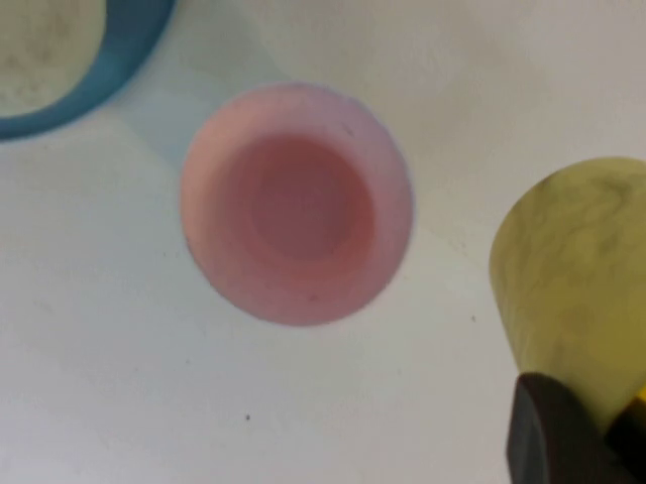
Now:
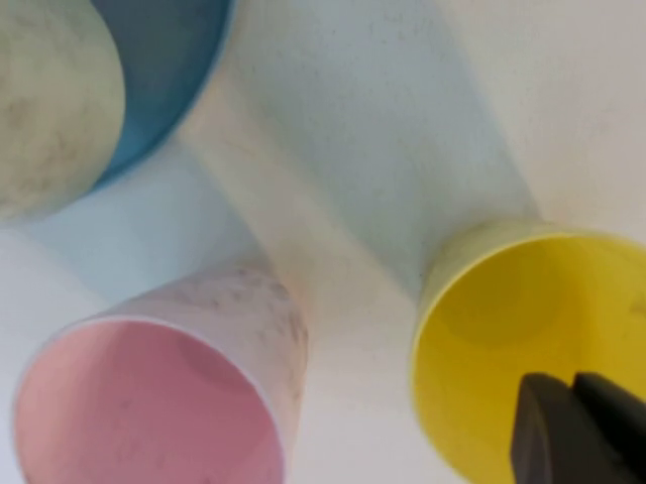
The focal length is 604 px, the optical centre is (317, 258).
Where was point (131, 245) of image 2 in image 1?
[124, 171]
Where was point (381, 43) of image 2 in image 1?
out of view
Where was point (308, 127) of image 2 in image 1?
[267, 55]
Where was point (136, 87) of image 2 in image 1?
[119, 31]
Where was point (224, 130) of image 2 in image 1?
[196, 64]
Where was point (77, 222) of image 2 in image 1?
[75, 155]
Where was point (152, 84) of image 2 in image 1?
[132, 27]
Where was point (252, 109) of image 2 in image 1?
[218, 44]
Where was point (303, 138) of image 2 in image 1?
[263, 65]
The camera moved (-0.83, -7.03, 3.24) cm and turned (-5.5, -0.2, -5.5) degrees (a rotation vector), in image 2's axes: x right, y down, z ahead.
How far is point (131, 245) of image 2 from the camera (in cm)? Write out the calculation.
Same point in image 1: (124, 171)
Lens distortion: small
With the camera's turn undone = (124, 171) rotated by (5.5, 0.2, 5.5) degrees = (135, 92)
Disparity in y = 92 - 245 = -153 px
Pixels from centre = 92 - 258 = -166 px
Depth = (focal length * move down - pixels from centre * move ahead) / disparity = (604 * (-7.03) - (-166) * 3.24) / (-153) = (-4246.12 - (-537.84)) / (-153) = -3708.28 / (-153) = 24.2 cm
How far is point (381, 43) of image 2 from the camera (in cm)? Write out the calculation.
Same point in image 1: out of view, so can't triangulate
Depth: about 23.3 cm
